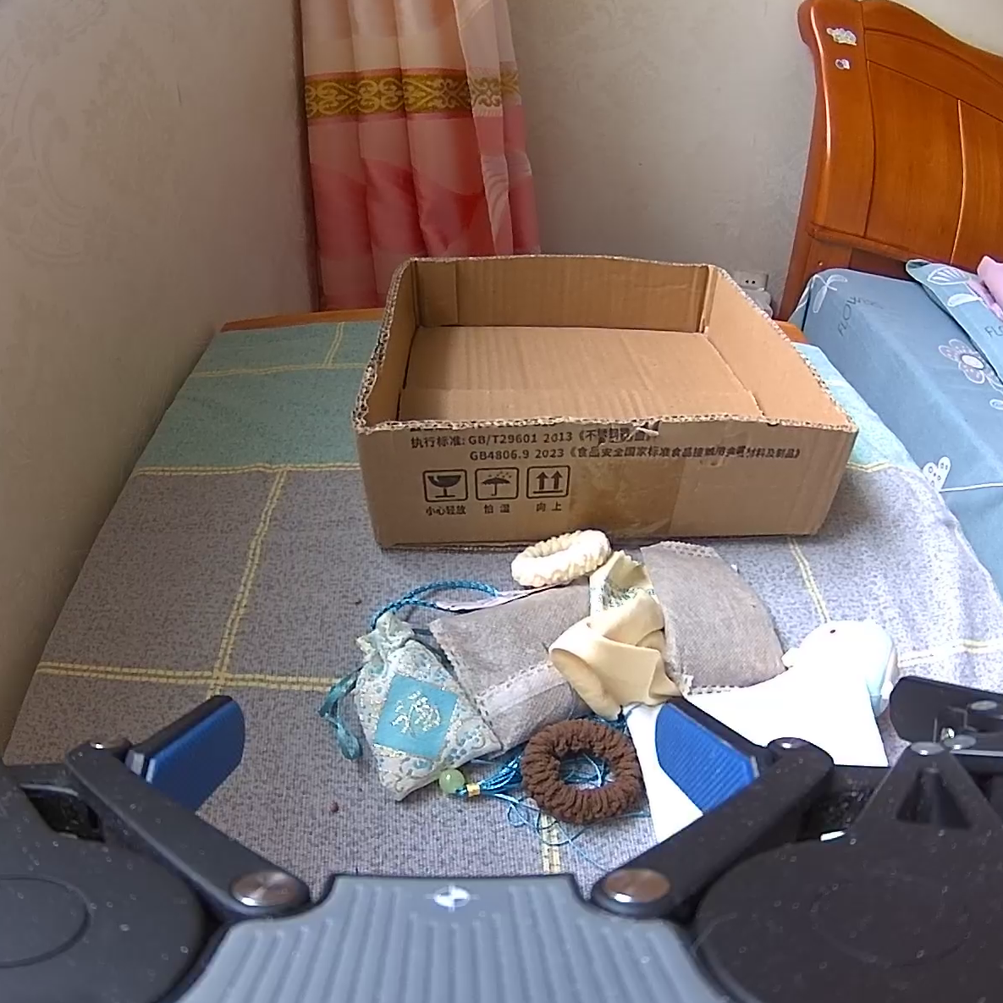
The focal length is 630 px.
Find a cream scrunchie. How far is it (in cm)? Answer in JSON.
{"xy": [573, 555], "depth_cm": 28.4}
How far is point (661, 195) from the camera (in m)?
1.111
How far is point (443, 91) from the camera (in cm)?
69.2
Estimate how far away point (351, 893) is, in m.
0.058
